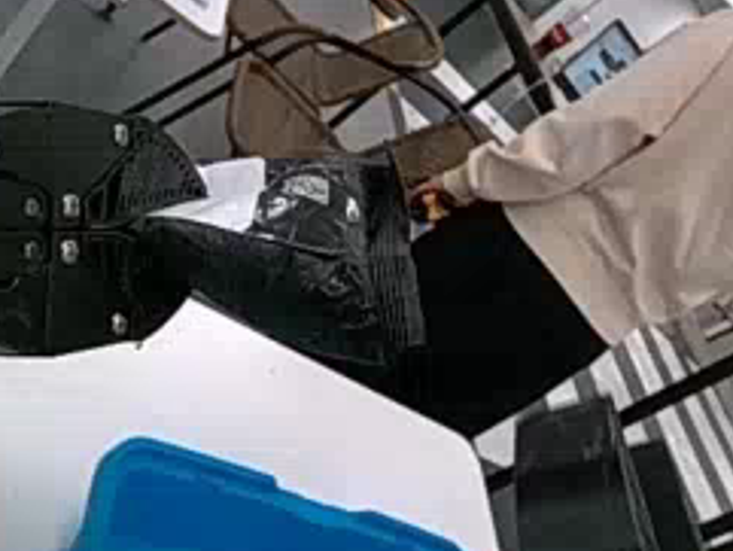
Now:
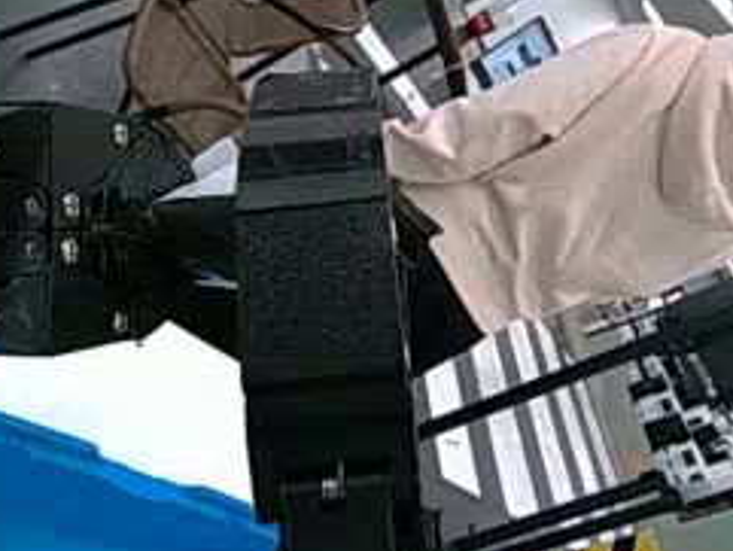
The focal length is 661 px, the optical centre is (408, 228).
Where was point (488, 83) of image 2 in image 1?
[574, 94]
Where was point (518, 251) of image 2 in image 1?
[634, 256]
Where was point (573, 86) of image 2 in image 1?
[668, 83]
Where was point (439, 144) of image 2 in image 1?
[539, 160]
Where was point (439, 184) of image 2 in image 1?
[543, 199]
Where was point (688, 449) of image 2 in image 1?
out of view
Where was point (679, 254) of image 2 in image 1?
out of view
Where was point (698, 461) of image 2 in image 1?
out of view
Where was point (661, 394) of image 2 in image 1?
out of view
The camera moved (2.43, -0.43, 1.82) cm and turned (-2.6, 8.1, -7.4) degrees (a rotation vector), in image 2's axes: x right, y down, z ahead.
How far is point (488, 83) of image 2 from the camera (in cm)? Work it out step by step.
In image 1: (574, 94)
Lens distortion: small
Corrected for the turn = (574, 94) rotated by (2.6, -8.1, 7.4) degrees = (496, 83)
Disparity in x = 496 − 488 = 8 px, too small to triangulate
Depth by eye ≈ 171.8 cm
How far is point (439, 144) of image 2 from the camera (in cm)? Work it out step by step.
In image 1: (539, 160)
Lens distortion: small
Corrected for the turn = (539, 160) rotated by (2.6, -8.1, 7.4) degrees = (454, 142)
Disparity in x = 454 − 439 = 15 px
Pixels from centre = 454 − 408 = 46 px
Depth = (focal length × move right − pixels from centre × move ahead) / disparity = (661 × 2.43 − 46 × 1.82) / 15 = (1606.23 − 83.72) / 15 = 1522.51 / 15 = 101.5 cm
